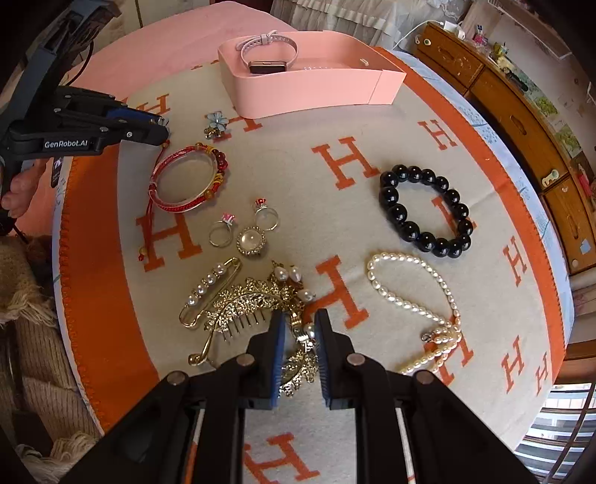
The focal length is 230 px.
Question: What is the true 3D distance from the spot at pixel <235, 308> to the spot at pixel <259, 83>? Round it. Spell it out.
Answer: seventeen centimetres

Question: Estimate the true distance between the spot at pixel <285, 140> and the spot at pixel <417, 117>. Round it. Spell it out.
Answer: seventeen centimetres

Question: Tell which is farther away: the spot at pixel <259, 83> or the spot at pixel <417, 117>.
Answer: the spot at pixel <417, 117>

